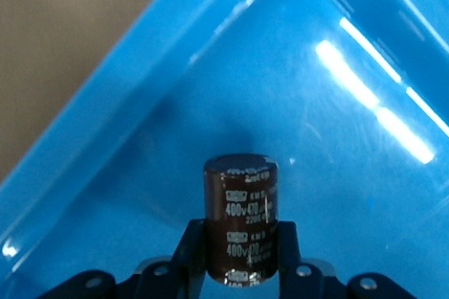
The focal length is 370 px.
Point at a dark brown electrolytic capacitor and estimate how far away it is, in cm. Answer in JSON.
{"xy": [238, 180], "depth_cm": 12.8}
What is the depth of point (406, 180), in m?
0.176
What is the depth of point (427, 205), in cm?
18.1
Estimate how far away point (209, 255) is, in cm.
14.1
